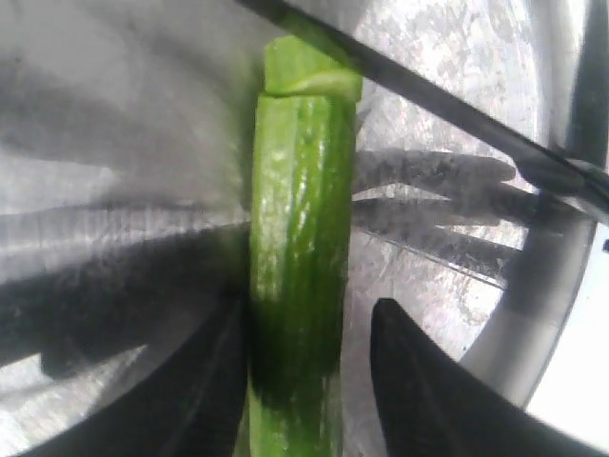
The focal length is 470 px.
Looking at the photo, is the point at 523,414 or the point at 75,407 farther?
the point at 75,407

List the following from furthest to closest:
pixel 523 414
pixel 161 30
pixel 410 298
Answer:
pixel 410 298, pixel 161 30, pixel 523 414

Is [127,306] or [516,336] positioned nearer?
[127,306]

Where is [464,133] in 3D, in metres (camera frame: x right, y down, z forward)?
(0.052, -0.023, 0.150)

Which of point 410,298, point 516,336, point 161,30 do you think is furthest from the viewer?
point 516,336

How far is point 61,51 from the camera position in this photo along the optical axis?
0.284 ft

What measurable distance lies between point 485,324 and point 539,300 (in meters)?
0.031

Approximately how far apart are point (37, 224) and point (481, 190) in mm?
131

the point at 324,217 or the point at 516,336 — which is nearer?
the point at 324,217

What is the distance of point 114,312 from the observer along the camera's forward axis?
9.9 cm

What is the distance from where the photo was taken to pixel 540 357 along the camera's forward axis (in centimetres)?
18.8

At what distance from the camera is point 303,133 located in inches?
3.97

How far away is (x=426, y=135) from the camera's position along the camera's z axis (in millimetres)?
141

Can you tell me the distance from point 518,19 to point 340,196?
9.9 centimetres

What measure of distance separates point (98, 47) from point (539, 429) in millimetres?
97

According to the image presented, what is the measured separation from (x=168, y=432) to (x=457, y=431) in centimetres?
3.9

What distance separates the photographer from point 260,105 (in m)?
0.105

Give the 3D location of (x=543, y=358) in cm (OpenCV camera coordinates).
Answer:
(9.6, 6.0, 18.8)

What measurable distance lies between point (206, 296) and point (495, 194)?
0.351 feet

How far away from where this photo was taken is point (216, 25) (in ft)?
0.333

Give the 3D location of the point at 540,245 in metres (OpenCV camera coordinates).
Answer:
(0.092, 0.015, 0.182)

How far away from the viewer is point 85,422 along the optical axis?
67mm

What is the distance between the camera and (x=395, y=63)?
0.130m
